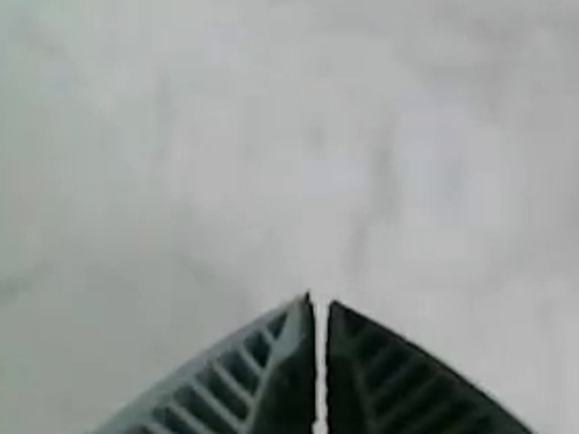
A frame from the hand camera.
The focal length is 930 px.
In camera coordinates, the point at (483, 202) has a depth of 17.6 centimetres.
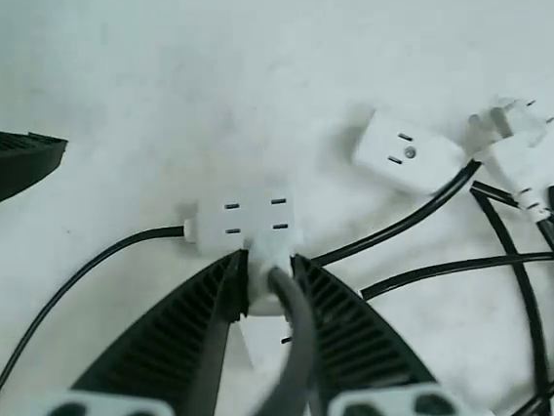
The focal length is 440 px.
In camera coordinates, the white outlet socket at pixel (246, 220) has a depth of 20.3 centimetres.
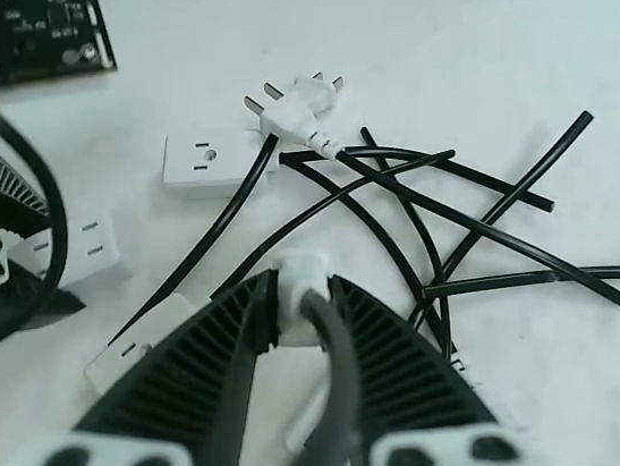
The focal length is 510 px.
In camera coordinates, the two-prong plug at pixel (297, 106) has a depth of 23.1 centimetres.
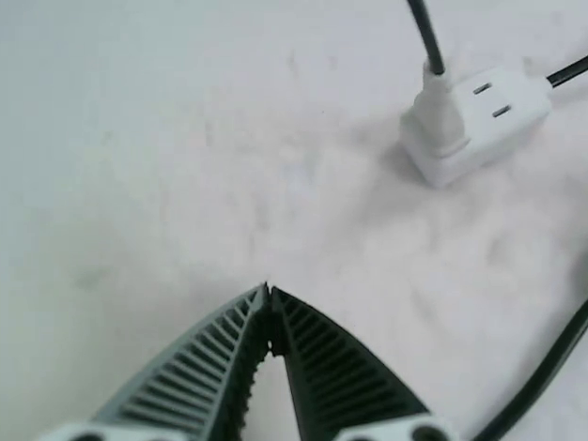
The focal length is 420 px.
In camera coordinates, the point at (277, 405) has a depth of 15.2 centimetres.
